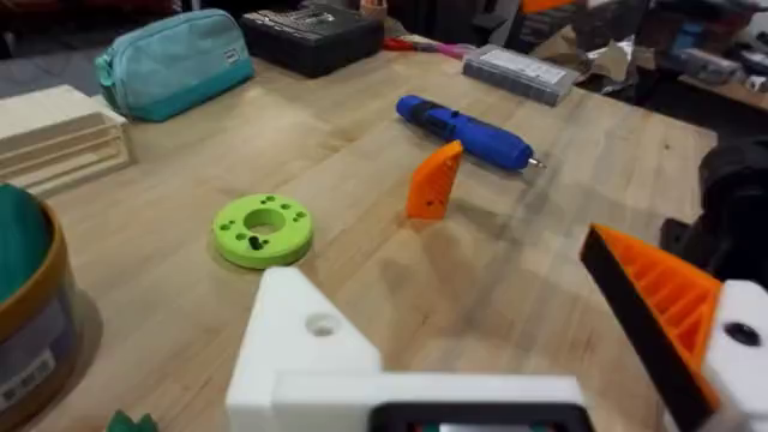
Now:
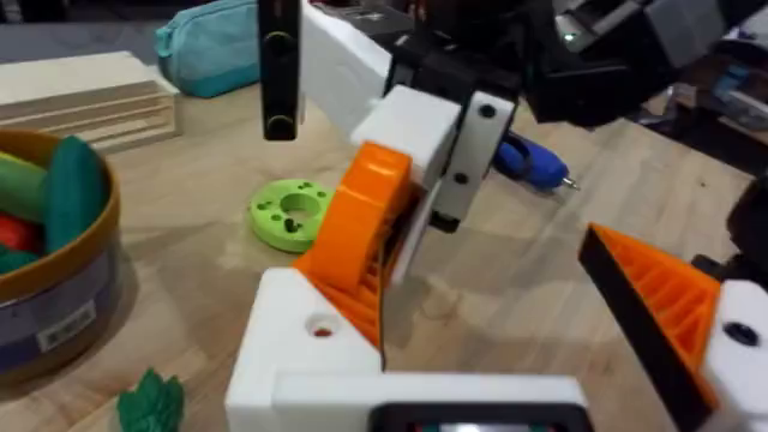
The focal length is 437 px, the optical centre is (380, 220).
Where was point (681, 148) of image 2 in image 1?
[642, 113]
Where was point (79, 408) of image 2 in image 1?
out of view
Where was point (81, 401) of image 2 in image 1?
out of view
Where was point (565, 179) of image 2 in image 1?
[531, 159]
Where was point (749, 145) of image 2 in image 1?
[710, 102]
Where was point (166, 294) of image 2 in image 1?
[133, 331]
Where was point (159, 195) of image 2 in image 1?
[117, 228]
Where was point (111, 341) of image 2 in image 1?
[78, 388]
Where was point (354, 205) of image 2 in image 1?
moved
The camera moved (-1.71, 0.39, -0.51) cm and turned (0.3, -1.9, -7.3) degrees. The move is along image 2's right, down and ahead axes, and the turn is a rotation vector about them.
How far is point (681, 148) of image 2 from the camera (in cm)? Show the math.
Match in image 1: (642, 113)
Lens distortion: small
With the camera's turn undone = (642, 113) rotated by (-0.3, 1.9, 7.3) degrees = (673, 149)
Disparity in x = 673 − 681 = -8 px, too small to triangulate
Estimated depth ≈ 80.6 cm
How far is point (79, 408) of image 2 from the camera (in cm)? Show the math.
Match in image 1: out of view, so can't triangulate
Estimated depth ≈ 25.4 cm
